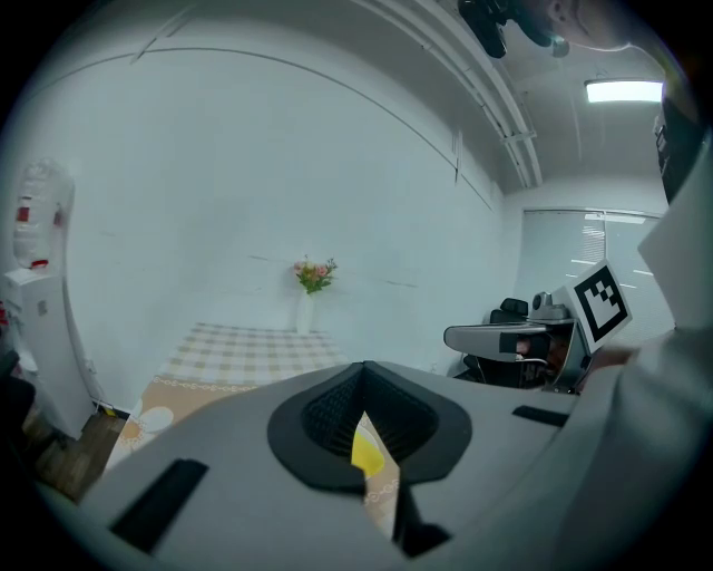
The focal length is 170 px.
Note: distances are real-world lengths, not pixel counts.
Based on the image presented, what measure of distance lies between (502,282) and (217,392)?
3.211 meters

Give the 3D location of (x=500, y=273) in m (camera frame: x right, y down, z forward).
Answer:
(2.099, -0.134, 2.051)

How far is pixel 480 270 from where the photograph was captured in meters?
1.643

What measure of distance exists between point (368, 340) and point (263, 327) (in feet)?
1.956

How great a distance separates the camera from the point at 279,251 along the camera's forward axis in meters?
0.687

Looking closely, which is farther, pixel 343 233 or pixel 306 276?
pixel 343 233

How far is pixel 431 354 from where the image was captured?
1.394m

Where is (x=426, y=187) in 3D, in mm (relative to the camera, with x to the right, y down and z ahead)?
(479, -672, 1052)

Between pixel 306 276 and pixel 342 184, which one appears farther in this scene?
pixel 342 184

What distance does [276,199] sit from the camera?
0.644 meters

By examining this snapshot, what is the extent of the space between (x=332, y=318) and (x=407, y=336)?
2.017 ft

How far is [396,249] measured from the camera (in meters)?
0.991

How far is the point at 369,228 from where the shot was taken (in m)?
0.882

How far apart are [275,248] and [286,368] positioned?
485mm

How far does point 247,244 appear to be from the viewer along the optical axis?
2.031ft

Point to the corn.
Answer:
[364,452]

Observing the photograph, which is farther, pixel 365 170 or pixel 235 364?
pixel 365 170

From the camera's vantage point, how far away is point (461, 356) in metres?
1.774
